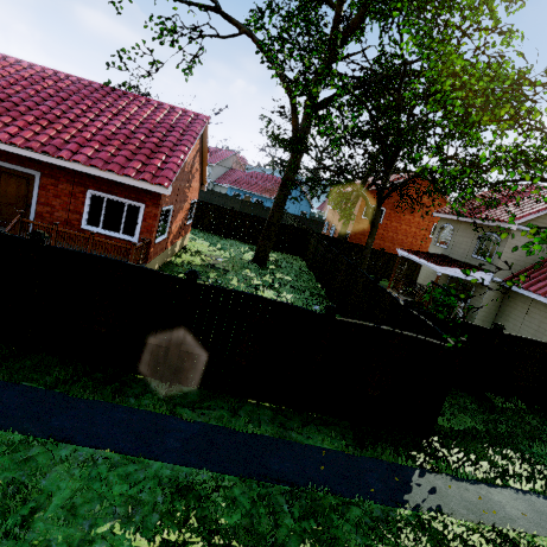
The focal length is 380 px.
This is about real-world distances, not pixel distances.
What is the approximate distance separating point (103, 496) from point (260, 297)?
14.1 feet

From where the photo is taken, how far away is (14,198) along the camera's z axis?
43.9 feet

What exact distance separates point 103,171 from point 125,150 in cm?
147

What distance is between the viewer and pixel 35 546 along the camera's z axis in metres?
4.51

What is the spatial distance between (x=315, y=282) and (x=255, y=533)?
17.9 m

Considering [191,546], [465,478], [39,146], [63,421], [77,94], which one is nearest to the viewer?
[191,546]

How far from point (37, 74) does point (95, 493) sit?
57.9 ft

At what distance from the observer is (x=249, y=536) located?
534cm

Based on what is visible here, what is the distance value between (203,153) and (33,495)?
17.9 m

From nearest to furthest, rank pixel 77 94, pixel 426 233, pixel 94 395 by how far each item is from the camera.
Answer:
pixel 94 395 < pixel 77 94 < pixel 426 233

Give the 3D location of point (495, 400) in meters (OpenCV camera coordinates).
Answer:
(6.98, 3.99, 11.94)

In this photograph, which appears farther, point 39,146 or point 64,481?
point 39,146

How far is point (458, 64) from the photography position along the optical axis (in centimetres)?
599

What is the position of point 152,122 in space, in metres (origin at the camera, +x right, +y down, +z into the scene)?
(-4.97, -6.19, 15.57)

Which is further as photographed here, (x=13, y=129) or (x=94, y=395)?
(x=13, y=129)

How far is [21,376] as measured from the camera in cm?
720

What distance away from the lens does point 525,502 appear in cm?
785

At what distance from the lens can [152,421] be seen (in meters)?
7.10

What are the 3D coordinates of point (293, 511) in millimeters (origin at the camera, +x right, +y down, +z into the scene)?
(312, 3710, 5911)

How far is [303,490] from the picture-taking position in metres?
6.44

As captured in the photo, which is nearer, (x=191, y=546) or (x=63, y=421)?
(x=191, y=546)

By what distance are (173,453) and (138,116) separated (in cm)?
1373

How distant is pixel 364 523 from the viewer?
6167mm
